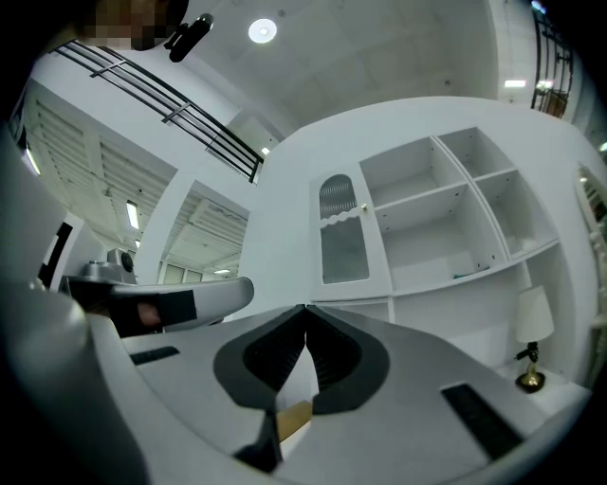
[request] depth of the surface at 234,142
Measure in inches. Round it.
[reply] 86 in.
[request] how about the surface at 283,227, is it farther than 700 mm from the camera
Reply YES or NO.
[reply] YES.
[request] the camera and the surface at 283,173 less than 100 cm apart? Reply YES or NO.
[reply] NO.
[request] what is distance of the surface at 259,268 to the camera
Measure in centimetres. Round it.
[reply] 124 cm.
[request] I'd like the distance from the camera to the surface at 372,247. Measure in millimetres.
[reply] 467 mm.
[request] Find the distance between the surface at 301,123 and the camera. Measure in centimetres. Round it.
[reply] 388 cm.
